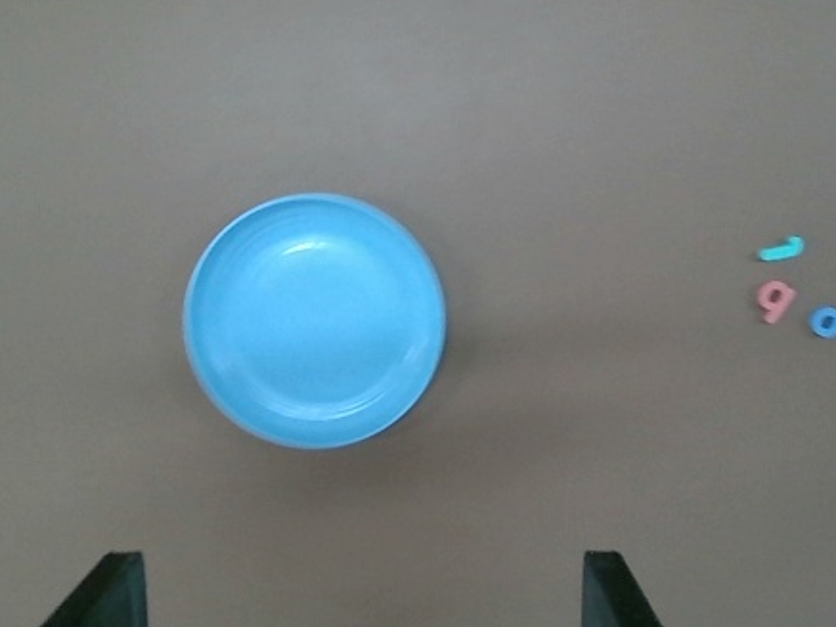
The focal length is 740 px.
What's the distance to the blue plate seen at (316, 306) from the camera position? 58.1 centimetres
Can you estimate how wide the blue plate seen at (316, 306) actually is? 19.8 centimetres
